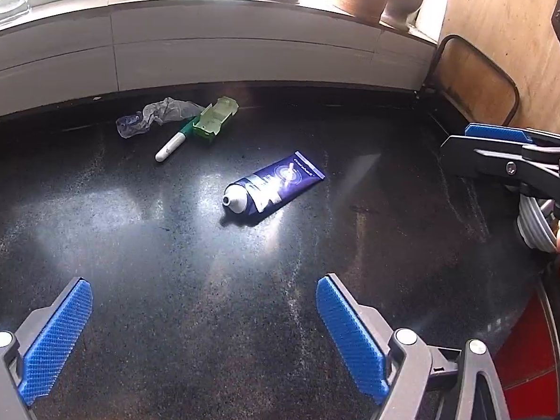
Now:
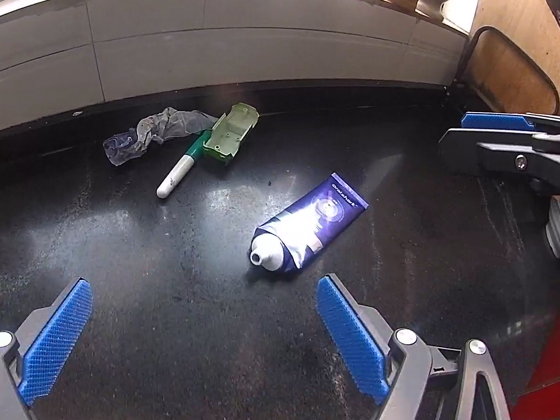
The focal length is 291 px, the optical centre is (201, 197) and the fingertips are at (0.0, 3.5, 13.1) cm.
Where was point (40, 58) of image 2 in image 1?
[71, 53]
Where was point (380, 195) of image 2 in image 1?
[351, 185]
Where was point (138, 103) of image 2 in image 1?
[145, 93]
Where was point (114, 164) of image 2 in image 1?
[123, 137]
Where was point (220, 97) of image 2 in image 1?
[211, 92]
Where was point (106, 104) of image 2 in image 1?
[120, 93]
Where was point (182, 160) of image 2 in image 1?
[176, 136]
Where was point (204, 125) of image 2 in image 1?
[195, 112]
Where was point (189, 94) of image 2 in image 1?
[187, 88]
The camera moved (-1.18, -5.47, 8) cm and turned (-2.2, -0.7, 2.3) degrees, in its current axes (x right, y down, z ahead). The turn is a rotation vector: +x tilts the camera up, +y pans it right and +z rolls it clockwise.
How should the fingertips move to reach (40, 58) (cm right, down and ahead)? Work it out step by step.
Same point in image 1: (71, 53)
Lens distortion: too large to triangulate
Depth by eye ≈ 23.5 cm
Right of the camera ≈ -16.1 cm
Down from the camera ≈ -13.9 cm
From the fingertips = (right, down, depth) - fingertips = (-16.1, -13.9, 23.5) - (0.0, 3.5, 13.1) = (-16.1, -17.4, 10.4) cm
Would the fingertips close on that exact spot? no
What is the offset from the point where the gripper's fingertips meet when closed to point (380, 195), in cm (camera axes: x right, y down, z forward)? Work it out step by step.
Same point in image 1: (351, 185)
Lens distortion: too large to triangulate
Depth by eye ≈ 28.9 cm
Right of the camera ≈ 20.6 cm
Down from the camera ≈ -0.2 cm
From the fingertips = (right, down, depth) - fingertips = (20.6, -0.2, 28.9) - (0.0, 3.5, 13.1) = (20.6, -3.7, 15.8) cm
Would the fingertips close on that exact spot? no
